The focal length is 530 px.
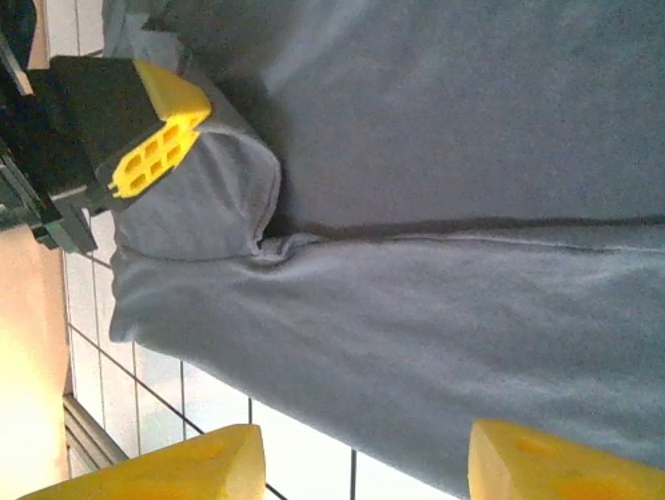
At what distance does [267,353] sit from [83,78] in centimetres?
17.8

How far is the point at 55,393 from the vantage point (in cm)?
71.0

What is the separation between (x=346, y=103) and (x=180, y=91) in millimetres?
79

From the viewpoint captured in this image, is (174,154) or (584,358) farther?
(174,154)

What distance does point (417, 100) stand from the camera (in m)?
0.218

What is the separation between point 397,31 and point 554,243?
112 mm

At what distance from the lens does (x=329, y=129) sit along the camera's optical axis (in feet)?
0.855

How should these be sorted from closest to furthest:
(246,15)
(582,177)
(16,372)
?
(582,177), (246,15), (16,372)

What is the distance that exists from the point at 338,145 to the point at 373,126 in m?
0.024

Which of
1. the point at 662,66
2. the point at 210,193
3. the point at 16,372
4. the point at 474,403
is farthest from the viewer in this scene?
the point at 16,372

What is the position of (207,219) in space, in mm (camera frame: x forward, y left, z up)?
(356, 83, 20)

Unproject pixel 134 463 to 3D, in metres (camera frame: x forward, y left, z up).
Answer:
(0.077, 0.029, -0.031)

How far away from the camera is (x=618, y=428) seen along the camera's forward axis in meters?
0.170

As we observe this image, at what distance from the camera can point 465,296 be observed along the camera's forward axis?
209 mm

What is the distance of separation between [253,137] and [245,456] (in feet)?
0.727

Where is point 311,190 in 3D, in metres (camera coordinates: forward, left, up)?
(0.274, 0.010, 0.031)

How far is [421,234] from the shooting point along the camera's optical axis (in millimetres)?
221

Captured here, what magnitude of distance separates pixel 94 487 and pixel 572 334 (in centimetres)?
15.7

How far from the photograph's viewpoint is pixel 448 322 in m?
0.217

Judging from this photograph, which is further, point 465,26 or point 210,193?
point 210,193

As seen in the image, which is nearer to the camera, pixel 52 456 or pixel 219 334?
pixel 219 334

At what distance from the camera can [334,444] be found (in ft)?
0.953

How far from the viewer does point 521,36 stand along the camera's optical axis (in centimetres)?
18.2
